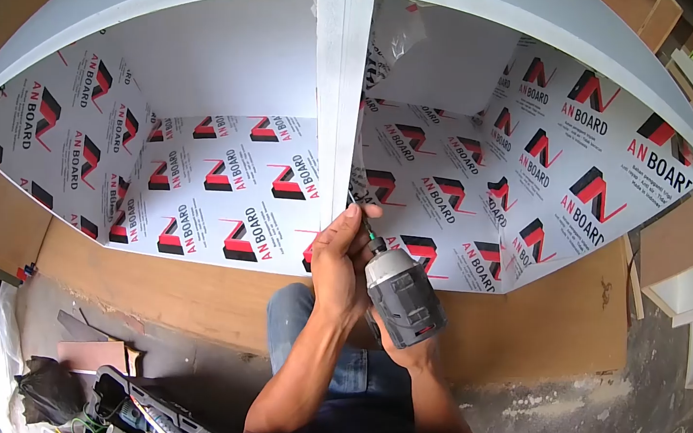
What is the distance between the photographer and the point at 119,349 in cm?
69.7

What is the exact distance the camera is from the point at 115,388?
0.508m

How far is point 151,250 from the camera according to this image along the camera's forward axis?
776mm

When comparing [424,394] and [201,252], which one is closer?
[424,394]

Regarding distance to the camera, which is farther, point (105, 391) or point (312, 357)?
point (105, 391)

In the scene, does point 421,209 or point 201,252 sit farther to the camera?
point 421,209

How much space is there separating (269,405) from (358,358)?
29.2cm

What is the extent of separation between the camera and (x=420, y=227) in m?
0.857

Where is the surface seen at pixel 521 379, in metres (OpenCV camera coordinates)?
(0.587, 0.529, 0.769)

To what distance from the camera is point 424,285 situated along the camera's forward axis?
0.294m

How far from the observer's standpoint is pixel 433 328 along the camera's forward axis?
27.2 cm

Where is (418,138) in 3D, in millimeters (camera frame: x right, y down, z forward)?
(246, -272, 996)

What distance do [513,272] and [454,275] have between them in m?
0.171

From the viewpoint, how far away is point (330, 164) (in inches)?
13.18

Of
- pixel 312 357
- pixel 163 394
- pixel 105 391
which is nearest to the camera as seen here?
pixel 312 357

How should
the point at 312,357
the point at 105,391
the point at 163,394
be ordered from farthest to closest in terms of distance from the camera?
the point at 163,394 > the point at 105,391 > the point at 312,357

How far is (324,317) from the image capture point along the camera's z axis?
1.036ft

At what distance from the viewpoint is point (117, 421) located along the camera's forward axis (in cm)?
47.0

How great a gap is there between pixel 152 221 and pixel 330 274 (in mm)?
788

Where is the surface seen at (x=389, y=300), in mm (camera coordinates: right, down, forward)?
(43, 83, 289)

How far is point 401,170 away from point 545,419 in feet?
3.309

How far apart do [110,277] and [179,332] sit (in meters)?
0.328

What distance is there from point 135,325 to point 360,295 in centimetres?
89.8
